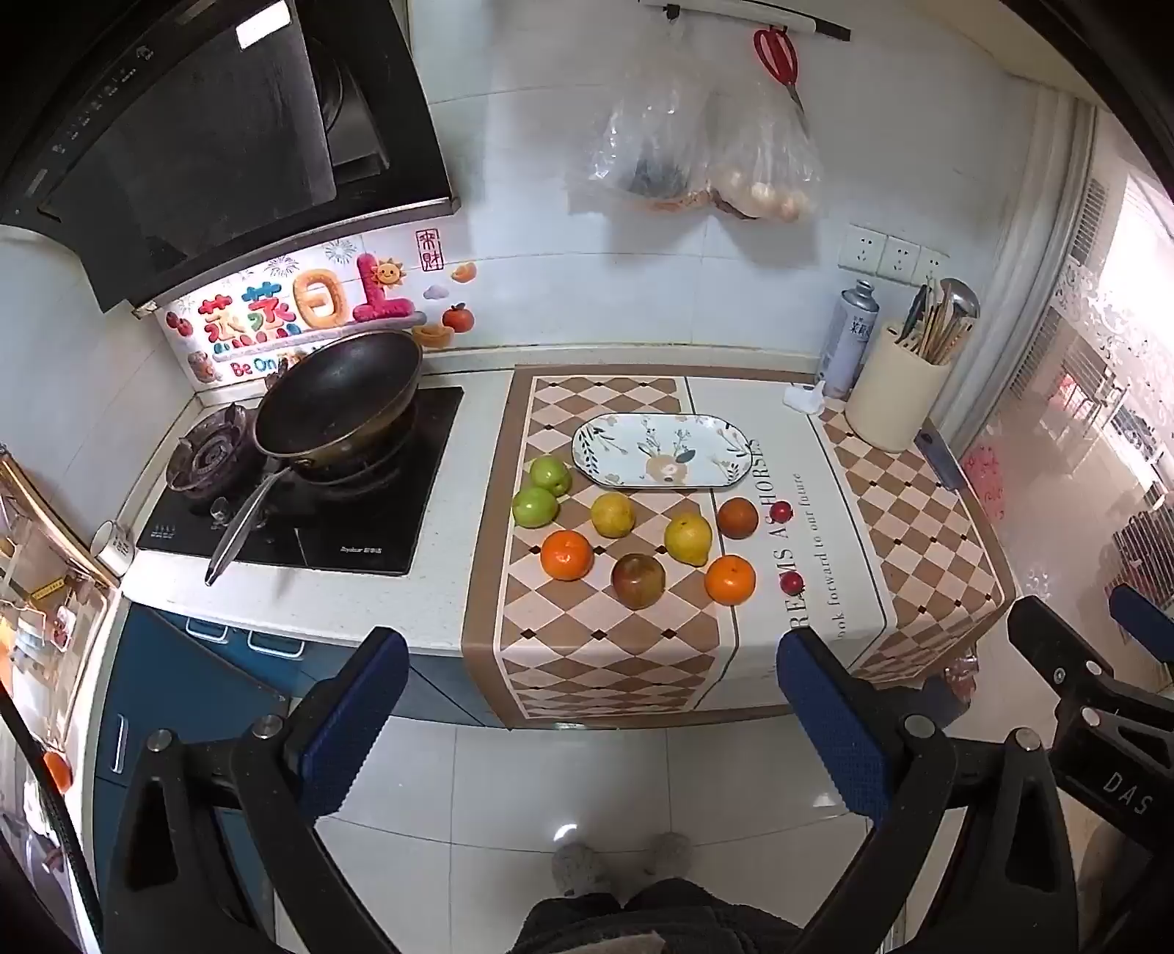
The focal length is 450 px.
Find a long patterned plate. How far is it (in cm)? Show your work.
Location: (637, 452)
Opposite edges: (572, 451), (750, 451)
Apparent size = 750 - 572 = 178 px
Physical size: about 27.7 cm
Depth = focal length * physical size / apparent size = 450 * 27.7 / 178 = 70.0 cm
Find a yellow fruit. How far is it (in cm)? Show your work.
Location: (613, 514)
Opposite edges: (613, 492), (613, 538)
Apparent size = 538 - 492 = 46 px
Physical size: about 5.8 cm
Depth = focal length * physical size / apparent size = 450 * 5.8 / 46 = 56.7 cm
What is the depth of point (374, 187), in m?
0.480
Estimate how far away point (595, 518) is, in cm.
57.8
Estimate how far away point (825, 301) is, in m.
0.723
